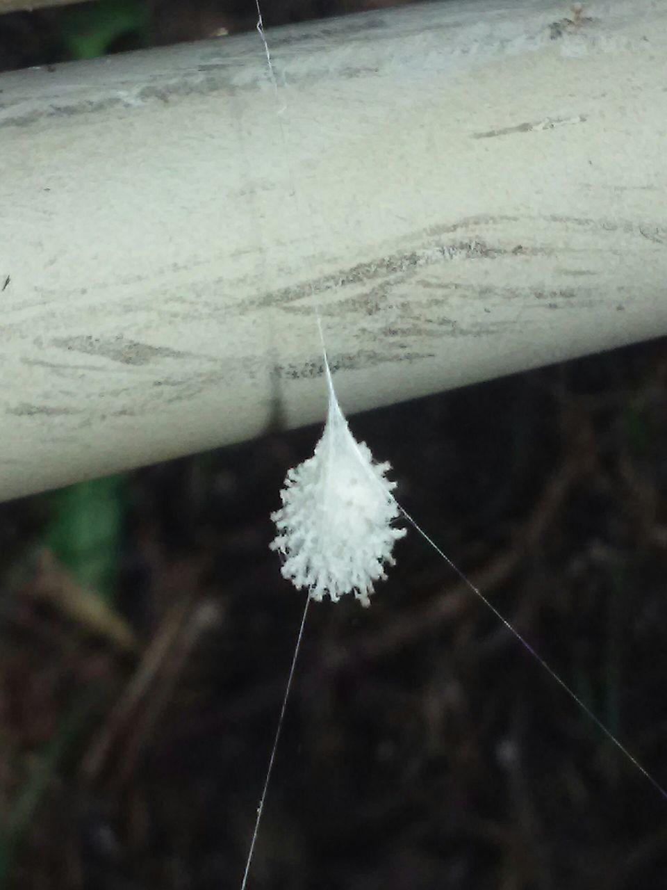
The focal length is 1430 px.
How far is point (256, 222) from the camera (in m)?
0.078
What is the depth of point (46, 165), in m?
0.078
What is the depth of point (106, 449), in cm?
8.6
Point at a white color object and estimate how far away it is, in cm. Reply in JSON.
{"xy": [336, 515], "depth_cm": 9.0}
